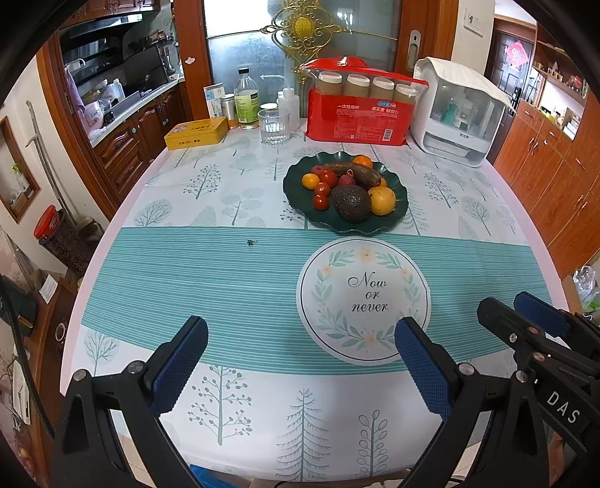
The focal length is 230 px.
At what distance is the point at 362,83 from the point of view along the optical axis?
16.43 inches

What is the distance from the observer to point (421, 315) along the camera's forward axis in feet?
0.970

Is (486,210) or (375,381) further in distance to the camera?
(486,210)

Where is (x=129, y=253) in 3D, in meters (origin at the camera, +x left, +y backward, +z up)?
(0.327, -0.358, 0.001)

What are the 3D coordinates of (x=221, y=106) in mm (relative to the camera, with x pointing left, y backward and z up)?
(238, -579, 457)

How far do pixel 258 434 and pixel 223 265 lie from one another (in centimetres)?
24.9

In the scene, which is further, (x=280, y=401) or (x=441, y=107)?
(x=441, y=107)

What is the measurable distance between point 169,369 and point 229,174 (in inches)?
18.93

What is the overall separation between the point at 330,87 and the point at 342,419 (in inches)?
24.20

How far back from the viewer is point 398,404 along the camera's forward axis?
0.225 meters

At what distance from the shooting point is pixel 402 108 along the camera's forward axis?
0.459 meters

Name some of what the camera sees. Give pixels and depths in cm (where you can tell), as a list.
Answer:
- long brown fruit (353, 173): 41.7 cm
- yellow-orange citrus (381, 200): 36.6 cm
- avocado (351, 203): 35.0 cm
- glass (274, 126)
- white lidded box (461, 113): 43.5 cm
- dark green wavy plate (296, 195): 41.2 cm

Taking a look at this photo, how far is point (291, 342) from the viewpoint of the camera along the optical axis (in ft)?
0.915

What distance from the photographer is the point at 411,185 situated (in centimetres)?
46.7

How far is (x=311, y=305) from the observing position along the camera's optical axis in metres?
0.308

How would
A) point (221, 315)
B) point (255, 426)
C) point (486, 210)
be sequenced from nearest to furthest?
point (255, 426) < point (221, 315) < point (486, 210)

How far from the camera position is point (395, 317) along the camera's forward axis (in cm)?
29.5

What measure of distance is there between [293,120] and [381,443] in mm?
739
